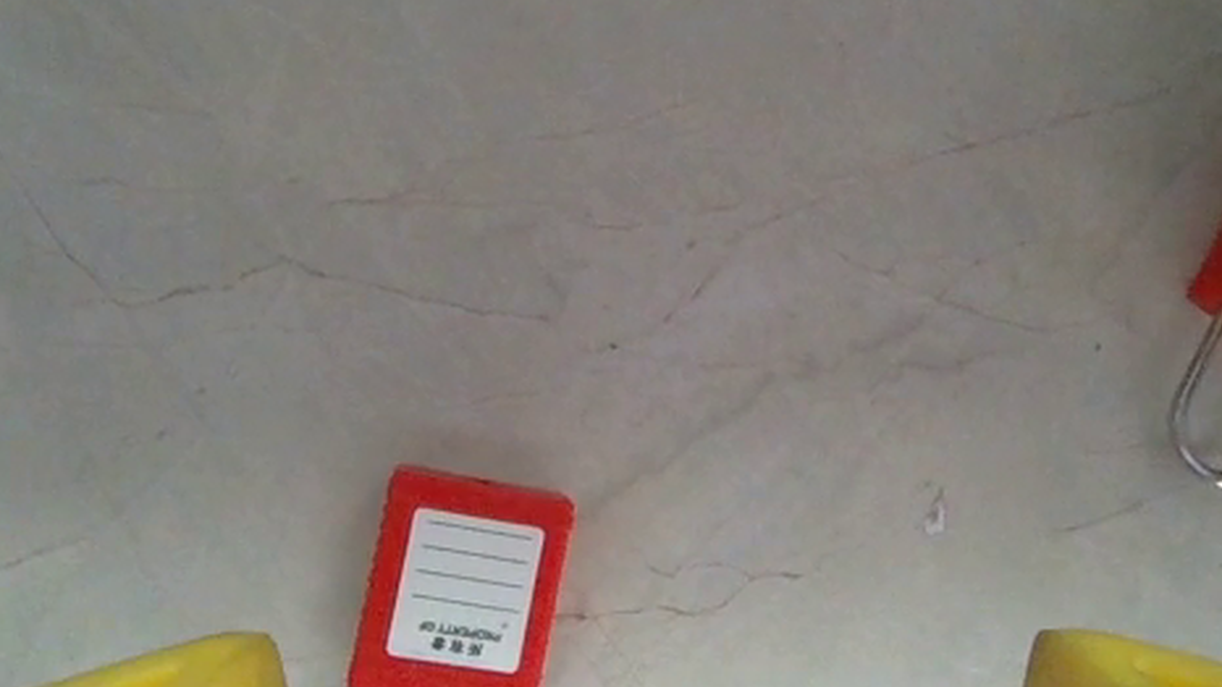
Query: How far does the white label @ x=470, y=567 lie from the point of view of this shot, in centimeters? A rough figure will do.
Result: about 21 cm
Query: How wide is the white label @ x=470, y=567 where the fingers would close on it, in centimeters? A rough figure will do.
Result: about 3 cm
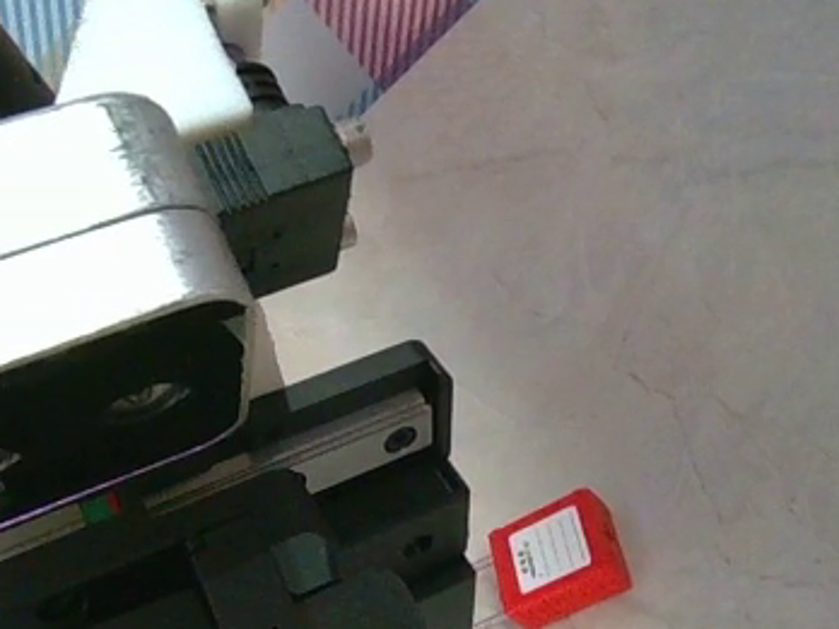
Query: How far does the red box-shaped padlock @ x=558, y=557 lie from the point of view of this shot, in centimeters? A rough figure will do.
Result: about 35 cm
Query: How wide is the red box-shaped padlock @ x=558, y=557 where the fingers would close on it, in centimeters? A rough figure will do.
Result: about 5 cm
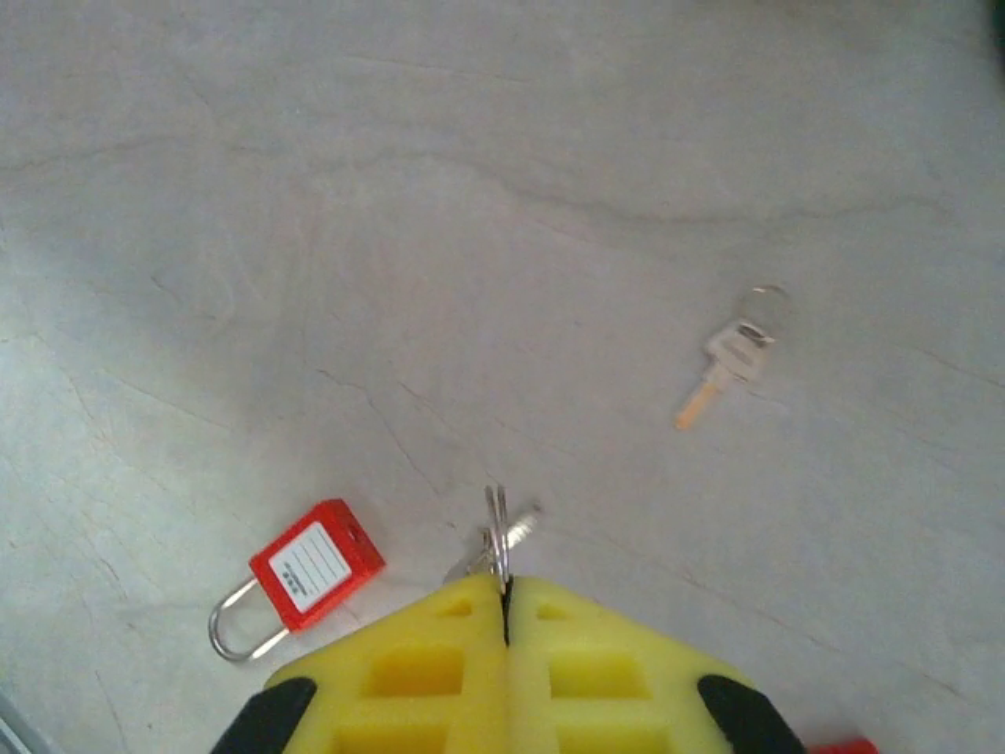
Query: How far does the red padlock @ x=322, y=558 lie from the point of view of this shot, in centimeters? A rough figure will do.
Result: about 26 cm
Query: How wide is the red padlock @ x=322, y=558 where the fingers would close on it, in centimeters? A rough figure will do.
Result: about 4 cm
